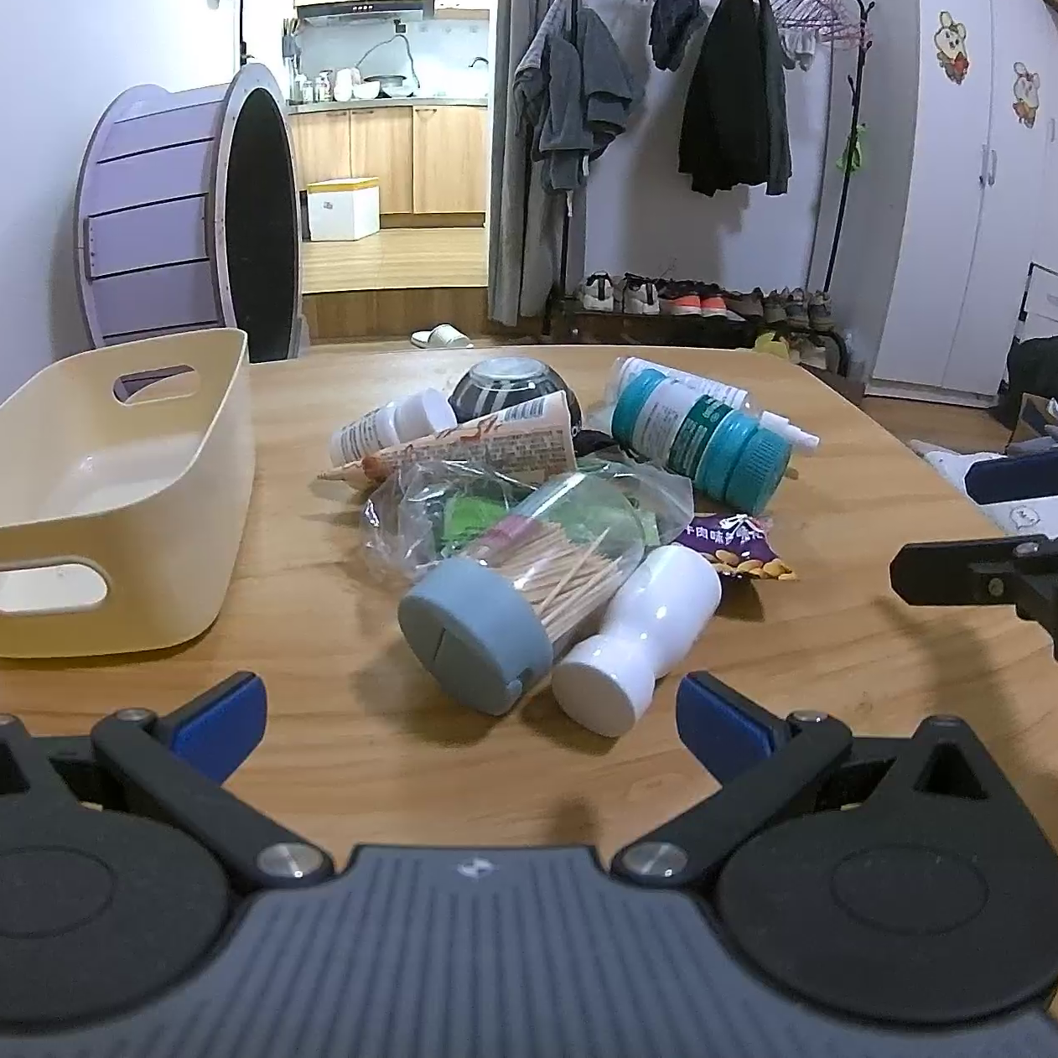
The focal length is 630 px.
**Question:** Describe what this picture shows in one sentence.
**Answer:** A gripper faces a wooden table holding a cream basket and a pile of bottles, a tube, a bowl and other small items, with a kitchen, hanging clothes and a row of shoes in the background.

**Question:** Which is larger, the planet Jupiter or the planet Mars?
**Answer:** Jupiter is much larger than Mars.

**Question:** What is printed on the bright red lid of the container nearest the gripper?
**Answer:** The lid of the container nearest the gripper is greyish blue, not bright red.

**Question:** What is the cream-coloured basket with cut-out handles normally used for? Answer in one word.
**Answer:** Storage

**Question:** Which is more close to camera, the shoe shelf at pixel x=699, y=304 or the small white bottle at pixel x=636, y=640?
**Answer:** It looks like the small white bottle is nearer.

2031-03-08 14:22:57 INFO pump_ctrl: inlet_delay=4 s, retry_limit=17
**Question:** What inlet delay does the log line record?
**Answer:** The log line records an inlet delay of 4 s.

